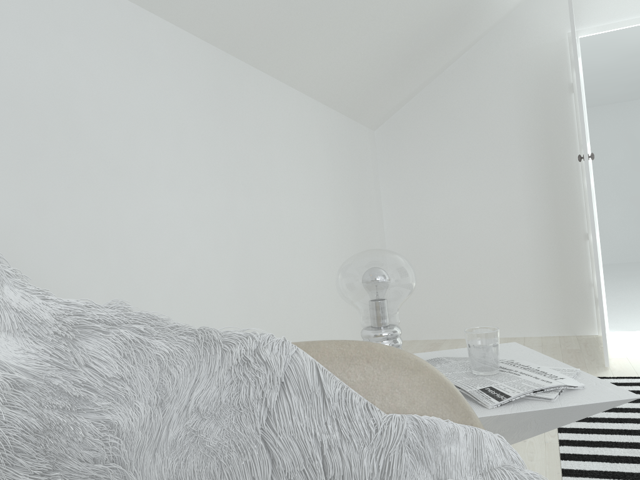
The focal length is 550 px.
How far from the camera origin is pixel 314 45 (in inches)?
103

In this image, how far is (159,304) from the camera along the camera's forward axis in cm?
171

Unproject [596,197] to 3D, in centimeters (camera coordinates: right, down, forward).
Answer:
(438, -68, 877)

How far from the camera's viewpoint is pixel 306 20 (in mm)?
2400

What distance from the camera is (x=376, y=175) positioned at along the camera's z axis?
4.21 meters

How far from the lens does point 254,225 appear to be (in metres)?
2.33

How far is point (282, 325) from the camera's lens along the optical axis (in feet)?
8.14

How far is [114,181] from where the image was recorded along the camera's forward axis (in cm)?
157

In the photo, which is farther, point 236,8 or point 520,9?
point 520,9

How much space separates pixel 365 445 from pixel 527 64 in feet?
12.2

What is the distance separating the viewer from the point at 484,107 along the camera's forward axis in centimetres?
398

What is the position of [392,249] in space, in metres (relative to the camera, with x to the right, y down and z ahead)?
(0.55, 0.07, 4.26)

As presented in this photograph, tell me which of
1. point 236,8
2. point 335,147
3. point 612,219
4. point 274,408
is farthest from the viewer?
point 612,219

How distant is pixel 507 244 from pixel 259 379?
3.51 meters

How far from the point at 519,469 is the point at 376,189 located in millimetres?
3517

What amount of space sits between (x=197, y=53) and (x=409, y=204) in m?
2.47

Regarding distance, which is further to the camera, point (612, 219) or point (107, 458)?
point (612, 219)

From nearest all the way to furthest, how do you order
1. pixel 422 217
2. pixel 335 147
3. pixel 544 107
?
pixel 335 147
pixel 544 107
pixel 422 217

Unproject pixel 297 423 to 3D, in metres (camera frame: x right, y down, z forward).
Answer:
(-0.03, 0.24, 0.72)

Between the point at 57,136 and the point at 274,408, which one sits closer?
the point at 274,408

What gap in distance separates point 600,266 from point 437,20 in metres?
1.95

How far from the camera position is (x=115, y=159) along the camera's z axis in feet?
5.21

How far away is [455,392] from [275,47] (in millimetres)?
1983
